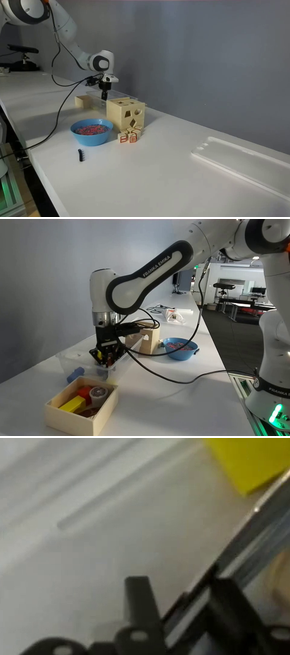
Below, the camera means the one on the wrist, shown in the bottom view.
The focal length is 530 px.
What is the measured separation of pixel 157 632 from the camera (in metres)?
0.13

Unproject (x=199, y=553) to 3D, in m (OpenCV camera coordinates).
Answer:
(0.020, 0.003, 0.198)

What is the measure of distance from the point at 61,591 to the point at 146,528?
1.57 inches

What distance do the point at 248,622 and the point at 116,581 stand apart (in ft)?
0.23

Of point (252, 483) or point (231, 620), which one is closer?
point (231, 620)

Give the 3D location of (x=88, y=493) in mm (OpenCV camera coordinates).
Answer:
(-20, -19, 190)

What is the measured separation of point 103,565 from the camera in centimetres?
19.7

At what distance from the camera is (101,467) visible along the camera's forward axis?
0.19m

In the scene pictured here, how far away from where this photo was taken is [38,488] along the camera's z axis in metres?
0.19

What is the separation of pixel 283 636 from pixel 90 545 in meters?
0.09

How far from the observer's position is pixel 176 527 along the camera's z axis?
0.641 feet

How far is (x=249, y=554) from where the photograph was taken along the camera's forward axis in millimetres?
168

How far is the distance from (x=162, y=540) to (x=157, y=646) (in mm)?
76

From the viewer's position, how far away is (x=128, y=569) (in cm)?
19.8

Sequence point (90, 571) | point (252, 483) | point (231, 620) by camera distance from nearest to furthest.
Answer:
1. point (231, 620)
2. point (252, 483)
3. point (90, 571)

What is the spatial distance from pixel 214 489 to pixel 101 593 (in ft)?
0.18

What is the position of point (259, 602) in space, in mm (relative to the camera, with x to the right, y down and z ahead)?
(38, 19, 183)

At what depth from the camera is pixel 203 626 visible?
170 mm

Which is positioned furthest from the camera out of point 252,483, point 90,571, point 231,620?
point 90,571

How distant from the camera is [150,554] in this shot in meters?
0.20

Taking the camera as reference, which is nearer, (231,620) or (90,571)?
(231,620)
